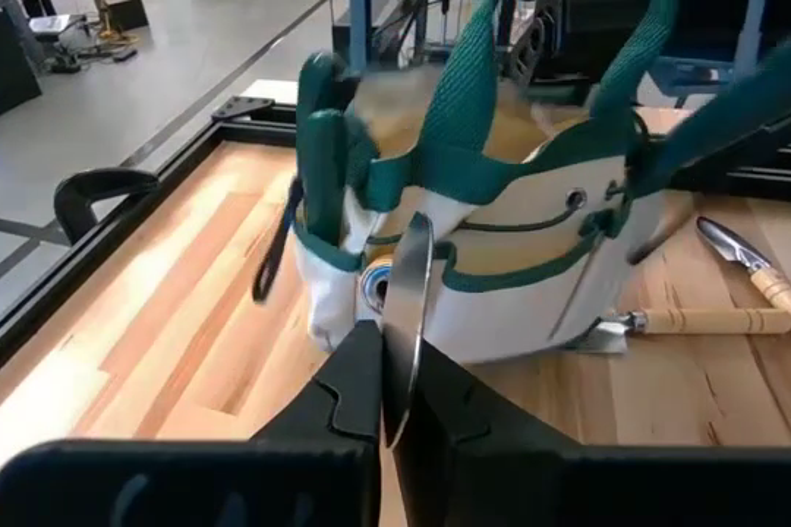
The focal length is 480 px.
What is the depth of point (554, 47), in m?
0.398
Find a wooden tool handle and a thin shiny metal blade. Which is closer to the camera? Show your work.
Wooden tool handle: pixel (768, 321), depth ≈ 31.5 cm
Thin shiny metal blade: pixel (719, 236), depth ≈ 37.9 cm
Depths: 31.5 < 37.9
Closer: wooden tool handle
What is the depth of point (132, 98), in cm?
289.0
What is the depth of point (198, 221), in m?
0.456
